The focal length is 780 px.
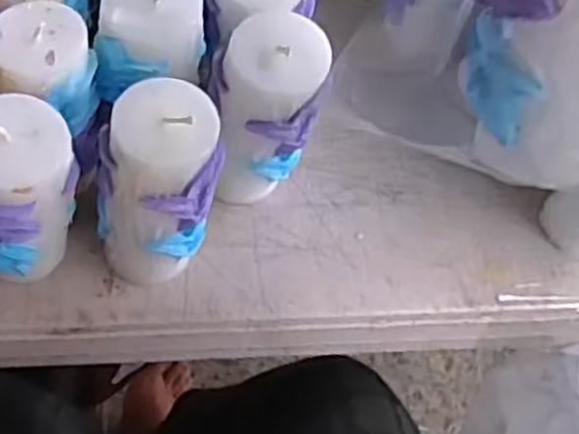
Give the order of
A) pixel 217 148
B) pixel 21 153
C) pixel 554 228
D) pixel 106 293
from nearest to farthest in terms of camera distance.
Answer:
1. pixel 21 153
2. pixel 217 148
3. pixel 106 293
4. pixel 554 228

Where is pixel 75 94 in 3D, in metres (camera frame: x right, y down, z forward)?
(-0.099, -0.057, 0.349)

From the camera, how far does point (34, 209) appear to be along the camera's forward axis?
0.318 m

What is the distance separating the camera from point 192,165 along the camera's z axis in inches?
12.81

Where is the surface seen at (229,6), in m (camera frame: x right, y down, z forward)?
(-0.030, -0.104, 0.380)

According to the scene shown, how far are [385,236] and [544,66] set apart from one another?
0.673ft

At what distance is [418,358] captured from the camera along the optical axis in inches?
48.38

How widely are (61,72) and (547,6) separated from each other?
0.665 feet

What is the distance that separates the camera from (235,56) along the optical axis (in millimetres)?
348

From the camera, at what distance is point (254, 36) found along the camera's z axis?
348mm

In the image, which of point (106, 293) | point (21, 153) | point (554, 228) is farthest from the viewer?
point (554, 228)

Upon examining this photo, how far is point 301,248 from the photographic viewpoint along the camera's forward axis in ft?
1.413

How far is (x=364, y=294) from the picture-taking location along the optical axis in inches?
16.67

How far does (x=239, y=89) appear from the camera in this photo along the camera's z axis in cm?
35.1

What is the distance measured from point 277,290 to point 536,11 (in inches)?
8.75

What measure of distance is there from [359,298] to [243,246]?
66 millimetres

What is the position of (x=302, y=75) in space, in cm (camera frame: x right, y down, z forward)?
(0.5, -6.3, 34.9)

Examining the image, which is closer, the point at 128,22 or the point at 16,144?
the point at 16,144

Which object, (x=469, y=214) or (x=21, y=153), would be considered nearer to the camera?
(x=21, y=153)

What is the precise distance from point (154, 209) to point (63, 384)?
668 mm

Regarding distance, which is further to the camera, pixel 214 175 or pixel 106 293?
pixel 106 293

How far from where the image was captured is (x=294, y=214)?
44.0cm
